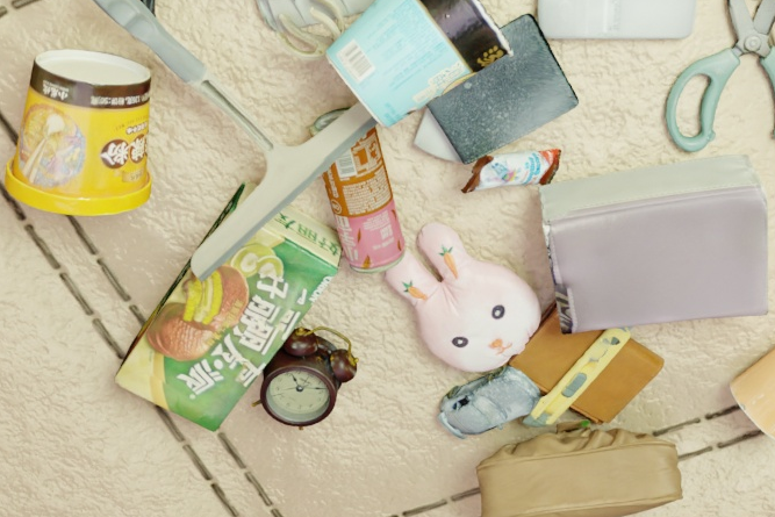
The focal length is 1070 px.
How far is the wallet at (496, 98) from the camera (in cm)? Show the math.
Edges: (415, 144), (559, 63)
Actual span ≈ 14.3 cm
Apparent span = √((559 − 415)² + (144 − 63)²) = 165 px
Distance = focal length × actual span ÷ apparent span = 1070 × 14.3 ÷ 165 = 92.7 cm
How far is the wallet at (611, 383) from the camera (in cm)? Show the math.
Edges: (543, 316), (651, 381)
Actual span ≈ 12.7 cm
Apparent span = √((651 − 543)² + (381 − 316)²) = 126 px
Distance = focal length × actual span ÷ apparent span = 1070 × 12.7 ÷ 126 = 107.8 cm
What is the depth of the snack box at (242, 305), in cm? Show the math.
Edges: (302, 213), (159, 407)
Actual span ≈ 23.1 cm
Apparent span = √((302 − 159)² + (407 − 213)²) = 241 px
Distance = focal length × actual span ÷ apparent span = 1070 × 23.1 ÷ 241 = 102.6 cm
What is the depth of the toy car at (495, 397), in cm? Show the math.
Edges: (440, 422), (534, 382)
Actual span ≈ 10.4 cm
Apparent span = √((534 − 440)² + (422 − 382)²) = 102 px
Distance = focal length × actual span ÷ apparent span = 1070 × 10.4 ÷ 102 = 109.1 cm
